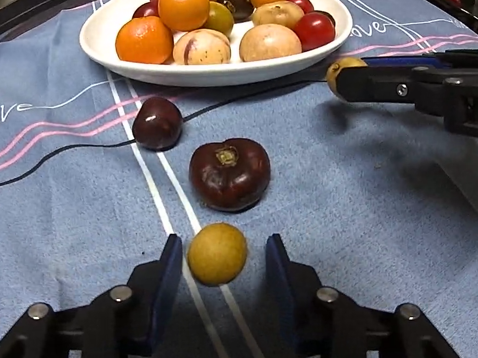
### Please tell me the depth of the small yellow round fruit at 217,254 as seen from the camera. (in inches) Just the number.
4.3

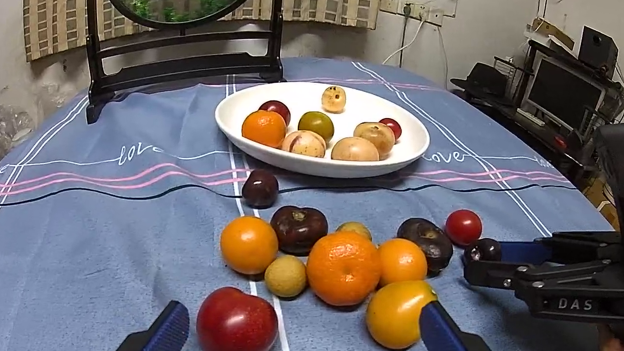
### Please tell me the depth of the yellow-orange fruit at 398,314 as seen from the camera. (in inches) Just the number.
5.6

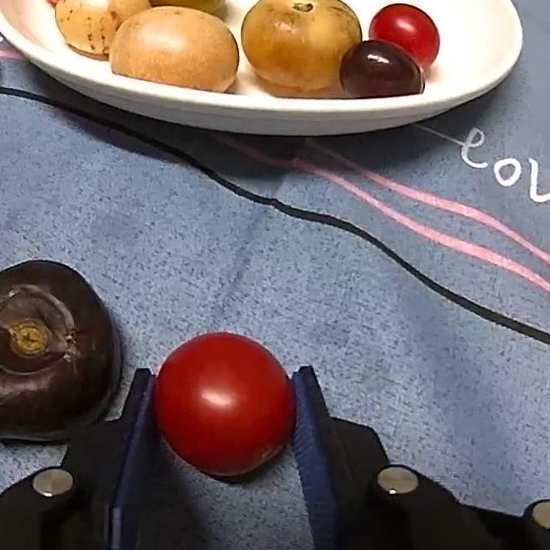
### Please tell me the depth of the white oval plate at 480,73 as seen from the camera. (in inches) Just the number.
7.0

